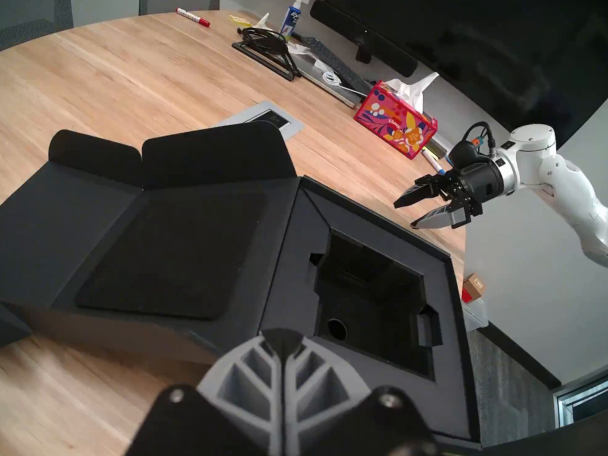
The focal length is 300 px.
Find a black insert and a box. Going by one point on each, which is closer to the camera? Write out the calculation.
Black insert: at (374, 312), depth ≈ 36.8 cm
Box: at (404, 128), depth ≈ 85.5 cm
Comparison: 36.8 < 85.5
Closer to the camera: black insert
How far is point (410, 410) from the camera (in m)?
0.069
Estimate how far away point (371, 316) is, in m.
0.363
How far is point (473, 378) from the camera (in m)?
0.258
